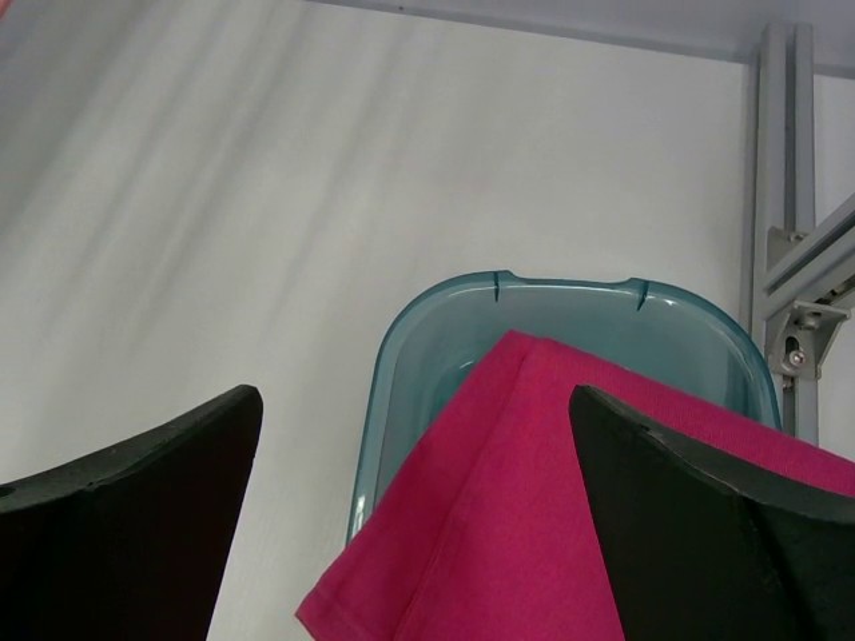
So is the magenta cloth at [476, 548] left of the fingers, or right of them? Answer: Right
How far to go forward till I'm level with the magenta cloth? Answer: About 2.3 cm
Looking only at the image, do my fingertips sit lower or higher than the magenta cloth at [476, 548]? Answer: Higher
